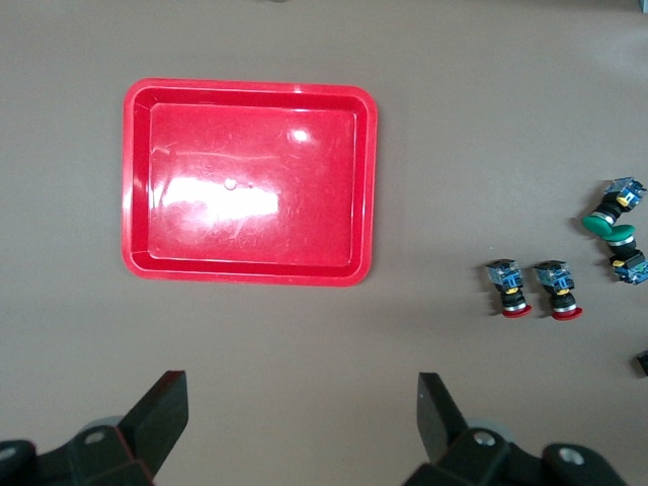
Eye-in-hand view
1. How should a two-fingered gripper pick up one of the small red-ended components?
Grip it gently across its black middle section.
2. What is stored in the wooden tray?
The tray appears to be plastic, and it is empty.
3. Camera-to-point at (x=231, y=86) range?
~510 mm
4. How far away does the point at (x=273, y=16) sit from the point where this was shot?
~532 mm
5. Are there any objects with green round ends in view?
Yes, there are two.
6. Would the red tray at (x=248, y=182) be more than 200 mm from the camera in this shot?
Yes
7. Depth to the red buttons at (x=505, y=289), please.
~526 mm
